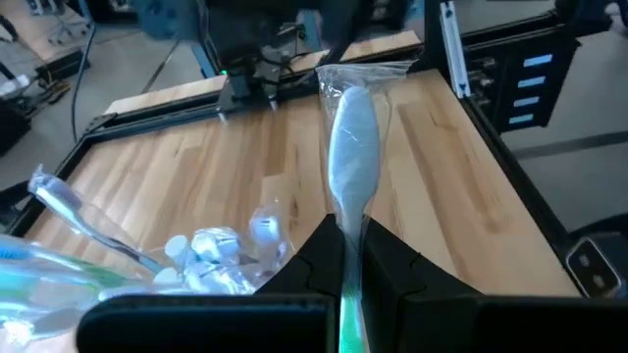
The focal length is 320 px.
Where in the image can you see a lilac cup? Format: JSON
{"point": null}

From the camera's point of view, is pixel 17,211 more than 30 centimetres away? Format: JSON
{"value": true}

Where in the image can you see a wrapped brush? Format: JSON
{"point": [352, 162]}

